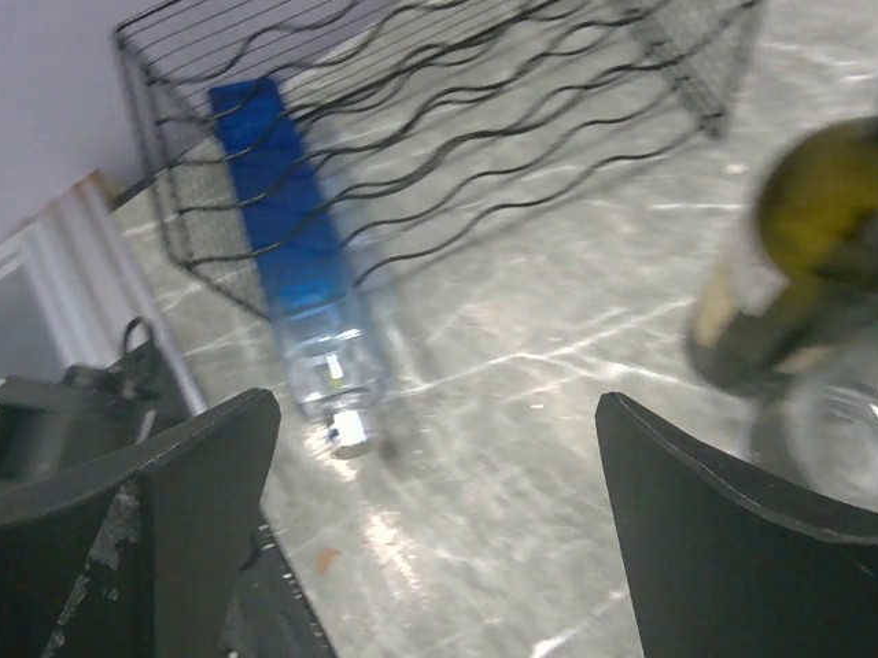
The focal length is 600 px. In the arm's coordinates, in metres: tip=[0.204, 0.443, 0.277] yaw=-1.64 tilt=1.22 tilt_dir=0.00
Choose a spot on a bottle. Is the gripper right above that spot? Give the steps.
Bottle: pixel (845, 243)
Where the gripper would land: (527, 486)
Gap right in the picture ~ 0.136 m
Gap up in the picture ~ 0.069 m
Picture right, in the arm's axes = (cos(yaw), sin(yaw)) = (cos(-1.64), sin(-1.64)) = (-0.069, -0.998)
Picture up, in the arm's axes = (-sin(yaw), cos(yaw)) = (0.998, -0.069)
Move = gap right * picture right + gap up * picture up = 0.136 * (-0.069, -0.998) + 0.069 * (0.998, -0.069) = (0.059, -0.140) m
New position = tip + move = (0.204, 0.443) + (0.059, -0.140) = (0.263, 0.303) m
Length of the move = sqrt(0.059**2 + (-0.140)**2) = 0.152 m
Lined up (within 0.02 m)? 0.152 >= 0.02, so no
